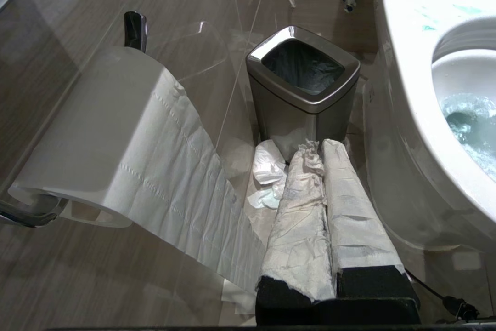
**Question:** depth check: moving the toilet-paper roll to the trash bin at column 302, row 70, does it go closer to the camera or farther from it?
A) farther B) closer
**Answer:** A

**Question:** Picture the camera frozen in place: which way must the toilet-paper roll move to reach the horizontal centre of the image?
A) right B) left
**Answer:** A

**Question:** Would a 600 mm gap between the fingers be too small for the trash bin at column 302, row 70?
A) No B) Yes
**Answer:** A

**Question:** For the trash bin at column 302, row 70 to reach the toilet-paper roll, which vertical direction in the image does it need to move?
A) up B) down
**Answer:** B

**Question:** hey, in this photo is the trash bin at column 302, row 70 on the left or right side of the toilet-paper roll?
A) right B) left
**Answer:** A

